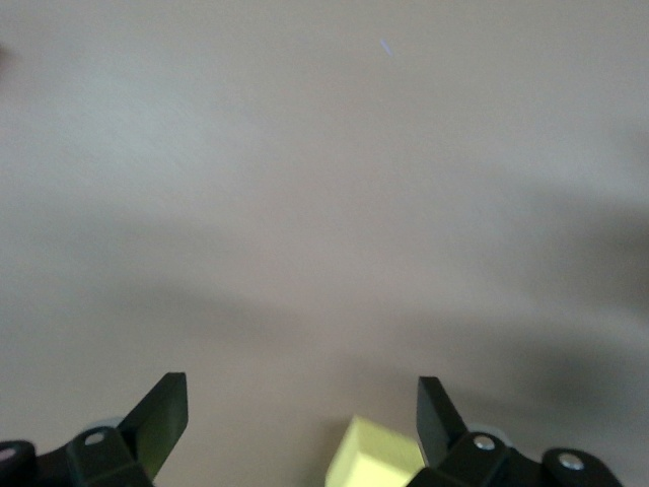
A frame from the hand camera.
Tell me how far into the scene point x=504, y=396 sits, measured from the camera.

0.335 meters.

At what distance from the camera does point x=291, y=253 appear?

0.336 meters.

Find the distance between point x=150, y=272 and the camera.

I'd say 0.342 meters.

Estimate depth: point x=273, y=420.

It's roughly 0.345 meters from the lens.

